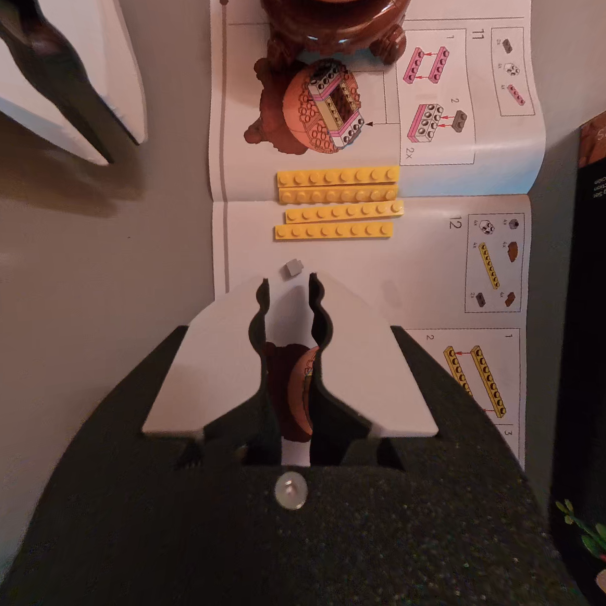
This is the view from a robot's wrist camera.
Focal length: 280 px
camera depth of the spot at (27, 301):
15.7 cm
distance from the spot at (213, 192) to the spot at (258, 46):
8.6 cm
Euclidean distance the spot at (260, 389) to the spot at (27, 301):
17.6 cm
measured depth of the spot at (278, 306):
15.9 cm
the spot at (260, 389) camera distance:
7.2 cm
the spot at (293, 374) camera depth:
16.1 cm
